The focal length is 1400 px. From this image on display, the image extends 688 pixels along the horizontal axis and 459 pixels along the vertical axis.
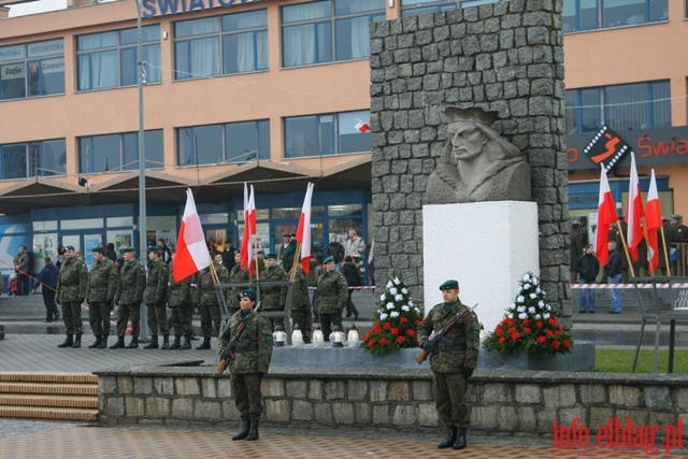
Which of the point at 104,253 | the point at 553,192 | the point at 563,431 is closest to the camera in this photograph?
the point at 563,431

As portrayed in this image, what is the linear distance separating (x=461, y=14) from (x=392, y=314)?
3.96 metres

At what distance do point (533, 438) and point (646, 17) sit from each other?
80.1 ft

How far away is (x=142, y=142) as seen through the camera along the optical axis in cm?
3247

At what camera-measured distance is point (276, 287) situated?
75.1 ft

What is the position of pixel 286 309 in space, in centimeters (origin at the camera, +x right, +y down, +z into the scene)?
(-82, 113, 1992)

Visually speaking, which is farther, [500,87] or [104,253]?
[104,253]

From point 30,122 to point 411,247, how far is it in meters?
33.4

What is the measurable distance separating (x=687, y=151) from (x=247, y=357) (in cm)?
2288

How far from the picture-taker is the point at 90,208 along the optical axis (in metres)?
46.6

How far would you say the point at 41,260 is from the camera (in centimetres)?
4738

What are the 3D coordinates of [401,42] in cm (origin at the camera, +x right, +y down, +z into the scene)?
(76, -246, 1838)

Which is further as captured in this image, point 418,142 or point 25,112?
point 25,112

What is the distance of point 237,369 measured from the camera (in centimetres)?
1530

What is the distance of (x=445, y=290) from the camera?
14.2 meters

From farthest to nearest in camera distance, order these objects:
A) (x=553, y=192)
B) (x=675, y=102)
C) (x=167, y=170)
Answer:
(x=167, y=170) → (x=675, y=102) → (x=553, y=192)

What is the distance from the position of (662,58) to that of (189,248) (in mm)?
20249

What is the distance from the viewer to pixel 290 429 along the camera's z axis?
625 inches

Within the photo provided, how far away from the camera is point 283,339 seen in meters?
19.1

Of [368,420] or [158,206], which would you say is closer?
[368,420]

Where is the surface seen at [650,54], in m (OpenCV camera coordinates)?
(8.04, -4.59, 36.66)

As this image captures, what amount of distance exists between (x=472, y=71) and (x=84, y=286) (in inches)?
435

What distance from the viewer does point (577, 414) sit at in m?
14.0
